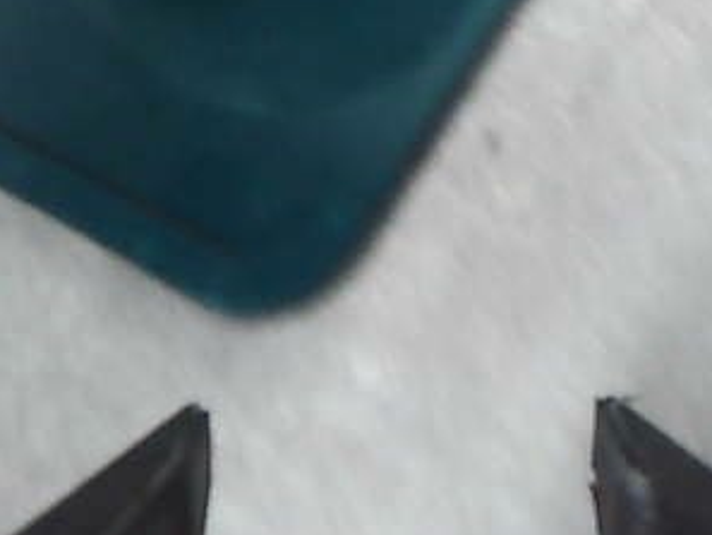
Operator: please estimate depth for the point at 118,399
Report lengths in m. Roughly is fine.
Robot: 0.24m
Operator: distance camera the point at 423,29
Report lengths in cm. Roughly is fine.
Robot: 25cm
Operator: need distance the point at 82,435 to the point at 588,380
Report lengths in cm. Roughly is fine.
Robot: 11cm
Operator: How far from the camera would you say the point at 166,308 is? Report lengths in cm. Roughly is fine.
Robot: 25cm
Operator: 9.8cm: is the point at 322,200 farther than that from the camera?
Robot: yes
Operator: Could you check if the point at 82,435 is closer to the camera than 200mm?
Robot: no
